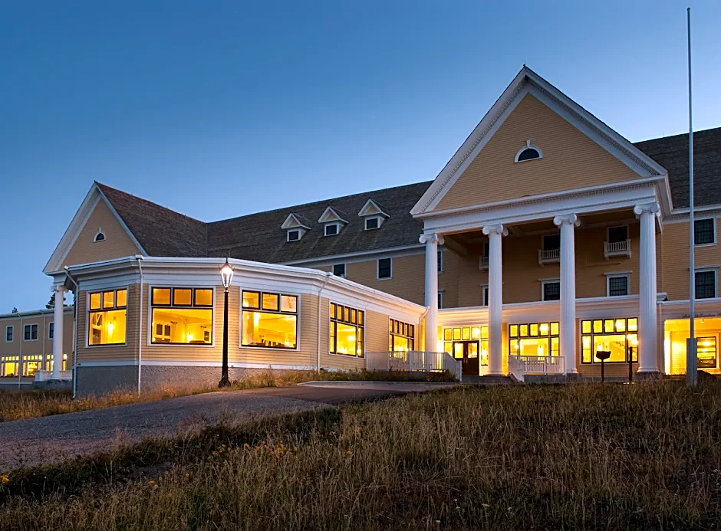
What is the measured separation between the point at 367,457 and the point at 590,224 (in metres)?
30.7

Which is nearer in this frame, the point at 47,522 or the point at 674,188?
the point at 47,522

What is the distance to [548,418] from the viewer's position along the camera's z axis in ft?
41.4

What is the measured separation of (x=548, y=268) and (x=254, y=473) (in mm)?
32096

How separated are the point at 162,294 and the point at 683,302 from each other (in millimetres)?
22044

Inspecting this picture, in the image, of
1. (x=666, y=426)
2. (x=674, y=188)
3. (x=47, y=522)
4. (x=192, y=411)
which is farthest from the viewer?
(x=674, y=188)

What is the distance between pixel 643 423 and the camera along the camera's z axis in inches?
473

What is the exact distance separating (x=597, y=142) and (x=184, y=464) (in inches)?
1096

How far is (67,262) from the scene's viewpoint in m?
48.7

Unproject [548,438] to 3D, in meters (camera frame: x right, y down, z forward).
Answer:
(2.87, 2.64, 11.17)

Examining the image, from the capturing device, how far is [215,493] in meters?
8.99

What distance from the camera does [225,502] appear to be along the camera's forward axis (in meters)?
8.80

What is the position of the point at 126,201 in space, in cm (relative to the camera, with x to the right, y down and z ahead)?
(-1491, -406, 4684)

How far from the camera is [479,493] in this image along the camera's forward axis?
8.79 metres

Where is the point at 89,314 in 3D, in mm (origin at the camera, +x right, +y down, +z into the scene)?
(-10508, 1902, 28438)

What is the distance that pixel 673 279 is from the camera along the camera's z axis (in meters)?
36.7

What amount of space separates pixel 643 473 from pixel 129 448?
287 inches

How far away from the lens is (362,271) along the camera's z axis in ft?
150

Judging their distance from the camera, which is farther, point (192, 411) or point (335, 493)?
point (192, 411)

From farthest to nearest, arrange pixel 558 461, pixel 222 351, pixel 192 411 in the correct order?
1. pixel 222 351
2. pixel 192 411
3. pixel 558 461

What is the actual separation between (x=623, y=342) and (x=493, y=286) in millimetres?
6491

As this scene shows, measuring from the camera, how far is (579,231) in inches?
1529

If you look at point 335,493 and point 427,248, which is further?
point 427,248
